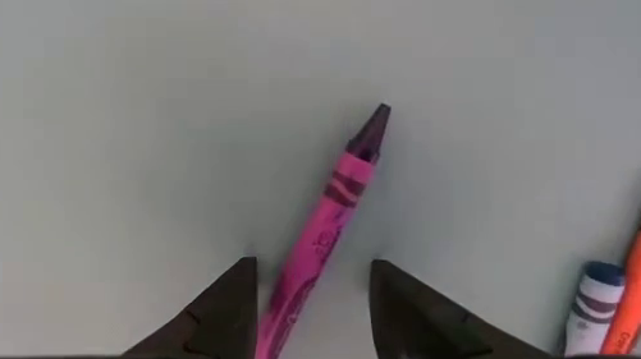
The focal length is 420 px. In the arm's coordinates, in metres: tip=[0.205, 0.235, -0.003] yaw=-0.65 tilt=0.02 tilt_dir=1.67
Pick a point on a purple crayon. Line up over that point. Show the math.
Purple crayon: at (321, 236)
Going straight down, the gripper lands at: (313, 278)
Error right in the image ≈ 0.001 m
Error up in the image ≈ 0.013 m
Image right, in the arm's axes = (cos(yaw), sin(yaw)) = (cos(-0.65), sin(-0.65)) = (0.796, -0.605)
Image up, in the arm's axes = (-sin(yaw), cos(yaw)) = (0.605, 0.796)
Move = error right × image right + error up × image up = 0.001 × (0.796, -0.605) + 0.013 × (0.605, 0.796) = (0.009, 0.010) m
New position = tip + move = (0.205, 0.235) + (0.009, 0.010) = (0.214, 0.245) m
Distance to move = √(0.009² + 0.010²) = 0.013 m
Already lined up (within 0.02 m)? 0.013 < 0.02, so yes
